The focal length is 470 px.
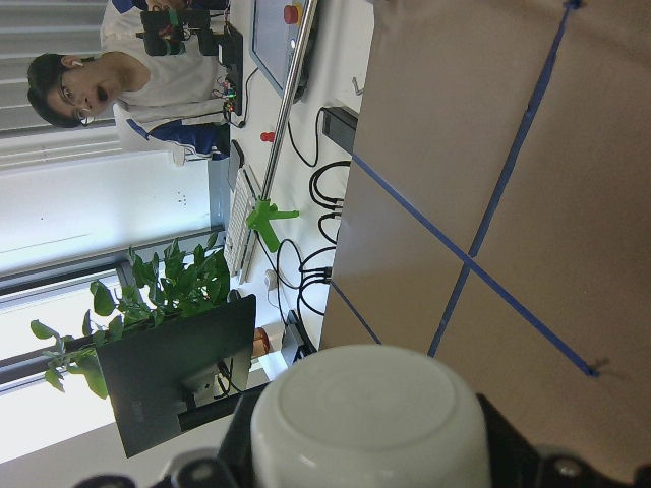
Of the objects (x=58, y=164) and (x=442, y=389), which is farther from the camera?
(x=58, y=164)

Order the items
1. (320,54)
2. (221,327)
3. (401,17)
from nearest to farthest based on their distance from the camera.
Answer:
(401,17) → (320,54) → (221,327)

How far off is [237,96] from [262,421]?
1.141m

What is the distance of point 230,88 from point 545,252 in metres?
0.949

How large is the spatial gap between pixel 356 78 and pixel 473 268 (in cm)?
38.0

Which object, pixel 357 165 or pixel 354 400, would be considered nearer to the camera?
pixel 354 400

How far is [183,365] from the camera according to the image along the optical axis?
3.295 ft

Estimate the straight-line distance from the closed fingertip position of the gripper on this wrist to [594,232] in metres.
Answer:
0.304

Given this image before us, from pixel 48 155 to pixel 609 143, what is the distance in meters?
3.575

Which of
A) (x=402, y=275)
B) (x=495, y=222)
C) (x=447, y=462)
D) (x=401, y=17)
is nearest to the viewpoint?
(x=447, y=462)

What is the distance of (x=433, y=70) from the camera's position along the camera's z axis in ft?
1.601

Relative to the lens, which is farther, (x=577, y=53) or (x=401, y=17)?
(x=401, y=17)

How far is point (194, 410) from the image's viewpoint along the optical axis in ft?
3.579

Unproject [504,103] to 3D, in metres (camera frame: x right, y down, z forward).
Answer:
(0.158, -0.126, 0.423)

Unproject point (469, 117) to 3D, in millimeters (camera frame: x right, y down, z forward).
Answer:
(138, -124, 462)

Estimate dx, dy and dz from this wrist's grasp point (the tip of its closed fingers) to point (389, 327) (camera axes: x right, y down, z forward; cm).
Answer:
(7.7, 6.3, 52.1)

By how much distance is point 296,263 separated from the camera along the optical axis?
3.617 ft

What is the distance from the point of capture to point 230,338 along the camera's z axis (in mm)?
1034

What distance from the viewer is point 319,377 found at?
5.12 inches

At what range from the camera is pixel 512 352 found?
0.485 m

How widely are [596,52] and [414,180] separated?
0.242 m

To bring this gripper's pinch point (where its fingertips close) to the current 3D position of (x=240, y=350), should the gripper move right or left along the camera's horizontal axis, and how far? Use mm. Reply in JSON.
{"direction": "left", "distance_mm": 211}

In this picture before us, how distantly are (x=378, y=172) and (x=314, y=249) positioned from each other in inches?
16.00

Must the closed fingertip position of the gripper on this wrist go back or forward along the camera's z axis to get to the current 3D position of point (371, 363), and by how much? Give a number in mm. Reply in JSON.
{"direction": "back", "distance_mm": 26}

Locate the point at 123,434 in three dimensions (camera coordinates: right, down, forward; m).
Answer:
(-0.460, 0.430, 1.065)

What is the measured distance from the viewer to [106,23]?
1.374 meters

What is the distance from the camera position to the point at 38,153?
316.0 cm
